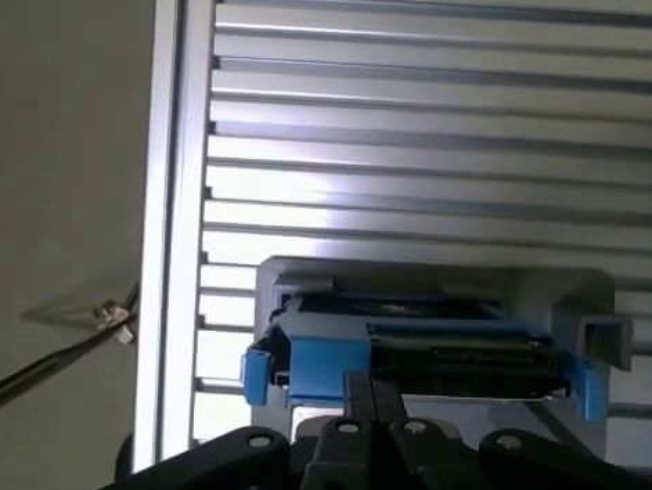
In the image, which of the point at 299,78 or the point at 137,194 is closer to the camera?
the point at 299,78

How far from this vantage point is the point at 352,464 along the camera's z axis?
9.5 centimetres

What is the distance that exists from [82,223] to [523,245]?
1.068 m

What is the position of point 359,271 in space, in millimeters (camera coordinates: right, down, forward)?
(20, 16, 335)

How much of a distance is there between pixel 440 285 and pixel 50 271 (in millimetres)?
1085

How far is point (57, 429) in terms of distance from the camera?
1219 millimetres

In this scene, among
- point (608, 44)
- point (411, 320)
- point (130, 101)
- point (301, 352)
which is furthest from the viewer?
point (130, 101)

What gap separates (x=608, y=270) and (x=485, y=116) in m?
0.122

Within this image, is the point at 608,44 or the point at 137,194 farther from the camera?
the point at 137,194

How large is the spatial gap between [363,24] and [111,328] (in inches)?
26.56

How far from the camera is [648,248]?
0.331 meters

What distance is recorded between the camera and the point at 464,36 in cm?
32.4

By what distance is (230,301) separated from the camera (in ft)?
1.114

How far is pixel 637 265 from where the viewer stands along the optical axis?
332 mm

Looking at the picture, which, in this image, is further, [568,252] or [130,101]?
[130,101]

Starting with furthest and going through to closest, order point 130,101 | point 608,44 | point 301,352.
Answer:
point 130,101 > point 608,44 > point 301,352

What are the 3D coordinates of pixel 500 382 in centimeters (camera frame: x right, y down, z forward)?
(5.8, 4.6, 18.2)

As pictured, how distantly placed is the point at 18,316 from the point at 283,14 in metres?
1.123

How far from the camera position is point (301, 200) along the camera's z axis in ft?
1.098

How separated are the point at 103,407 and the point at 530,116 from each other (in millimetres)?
1170

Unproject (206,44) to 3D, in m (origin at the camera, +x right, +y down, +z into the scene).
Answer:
(-0.073, -0.123, 0.329)

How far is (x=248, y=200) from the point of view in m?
0.337

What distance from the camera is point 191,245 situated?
0.337 metres
